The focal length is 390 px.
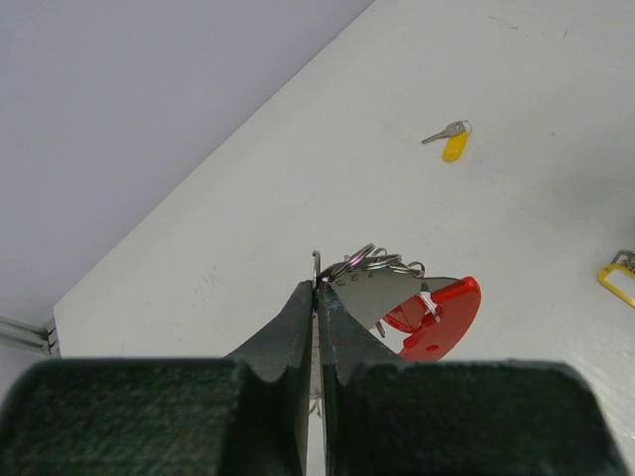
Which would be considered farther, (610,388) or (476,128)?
(476,128)

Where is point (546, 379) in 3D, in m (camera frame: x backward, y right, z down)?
(-0.033, 0.019, 0.011)

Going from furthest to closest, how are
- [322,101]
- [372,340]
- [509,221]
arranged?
1. [322,101]
2. [509,221]
3. [372,340]

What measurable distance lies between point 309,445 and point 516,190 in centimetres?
39.2

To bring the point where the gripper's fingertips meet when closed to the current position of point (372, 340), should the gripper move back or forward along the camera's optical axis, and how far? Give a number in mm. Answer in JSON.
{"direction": "back", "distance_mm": 61}

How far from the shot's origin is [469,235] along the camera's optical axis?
1.323ft

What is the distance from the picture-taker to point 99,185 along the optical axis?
610 millimetres

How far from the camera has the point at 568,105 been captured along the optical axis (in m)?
0.425

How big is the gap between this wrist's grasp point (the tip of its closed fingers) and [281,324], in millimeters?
51

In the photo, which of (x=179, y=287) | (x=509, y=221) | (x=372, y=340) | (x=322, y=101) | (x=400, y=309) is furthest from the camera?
(x=322, y=101)

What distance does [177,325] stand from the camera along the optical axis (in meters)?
0.526

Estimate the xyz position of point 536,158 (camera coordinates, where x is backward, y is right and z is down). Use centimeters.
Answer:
(-41.2, 23.1, -9.2)

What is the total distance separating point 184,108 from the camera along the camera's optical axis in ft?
2.020

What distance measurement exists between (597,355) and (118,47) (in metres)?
0.645

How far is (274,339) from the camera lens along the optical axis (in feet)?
0.293

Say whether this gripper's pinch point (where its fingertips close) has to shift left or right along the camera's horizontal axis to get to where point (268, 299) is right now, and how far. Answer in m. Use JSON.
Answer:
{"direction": "left", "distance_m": 0.061}

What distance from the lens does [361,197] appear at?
49.1cm

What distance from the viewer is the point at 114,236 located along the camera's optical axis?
2.206 feet

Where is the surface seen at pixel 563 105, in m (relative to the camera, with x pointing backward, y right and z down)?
(-0.428, 0.270, -0.154)

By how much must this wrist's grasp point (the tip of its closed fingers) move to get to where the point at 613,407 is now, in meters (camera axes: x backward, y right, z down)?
(-0.139, 0.222, 0.105)

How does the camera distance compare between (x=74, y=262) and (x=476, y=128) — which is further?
(x=74, y=262)

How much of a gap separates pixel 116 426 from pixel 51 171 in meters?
0.658

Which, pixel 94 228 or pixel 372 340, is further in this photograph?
pixel 94 228

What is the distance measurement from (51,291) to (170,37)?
463 millimetres

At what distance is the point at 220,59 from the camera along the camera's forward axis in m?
0.605

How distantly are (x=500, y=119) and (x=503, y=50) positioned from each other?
12.2cm
